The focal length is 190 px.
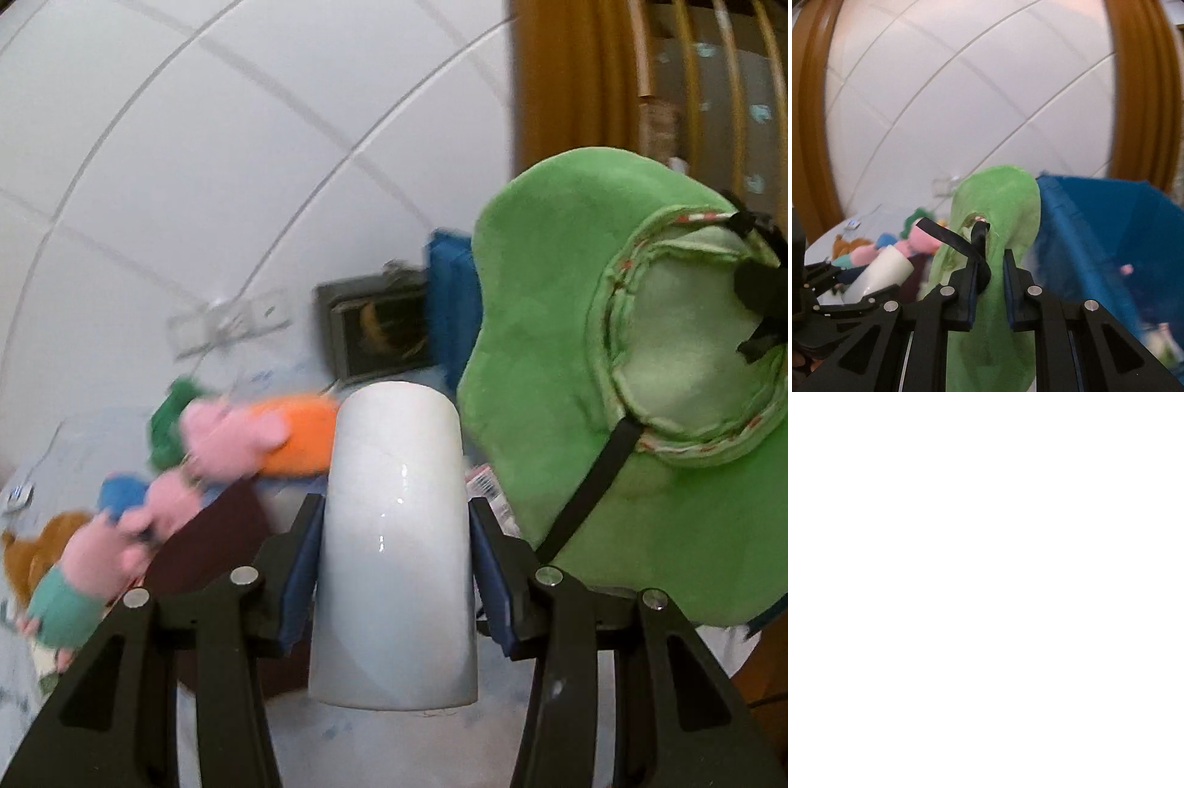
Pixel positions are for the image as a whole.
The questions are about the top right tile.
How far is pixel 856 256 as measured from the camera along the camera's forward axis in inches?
16.18

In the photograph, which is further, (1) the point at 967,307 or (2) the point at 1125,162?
(2) the point at 1125,162

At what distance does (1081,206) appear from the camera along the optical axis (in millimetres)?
538

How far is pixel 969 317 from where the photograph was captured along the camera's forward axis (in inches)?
2.42

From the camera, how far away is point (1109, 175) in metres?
0.78

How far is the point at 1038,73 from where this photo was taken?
645 mm

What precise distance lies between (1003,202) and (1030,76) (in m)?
0.75

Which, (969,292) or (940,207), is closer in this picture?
(969,292)

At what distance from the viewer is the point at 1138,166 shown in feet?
2.17

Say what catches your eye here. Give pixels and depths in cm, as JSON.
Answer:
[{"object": "blue bin", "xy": [1129, 255], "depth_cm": 49.7}, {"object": "green plush eye mask", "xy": [994, 242], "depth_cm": 10.3}]

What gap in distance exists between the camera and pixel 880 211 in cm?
88.8

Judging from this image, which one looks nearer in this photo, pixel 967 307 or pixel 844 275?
pixel 967 307

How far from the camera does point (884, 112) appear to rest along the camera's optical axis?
2.290 ft

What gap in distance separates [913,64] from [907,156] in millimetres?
430

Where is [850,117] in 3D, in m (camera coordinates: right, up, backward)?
(-0.696, 0.407, -0.687)

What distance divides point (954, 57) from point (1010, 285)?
0.84 meters

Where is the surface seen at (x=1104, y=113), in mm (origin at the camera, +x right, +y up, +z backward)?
(557, 406, -698)

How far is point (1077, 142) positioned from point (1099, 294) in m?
0.77
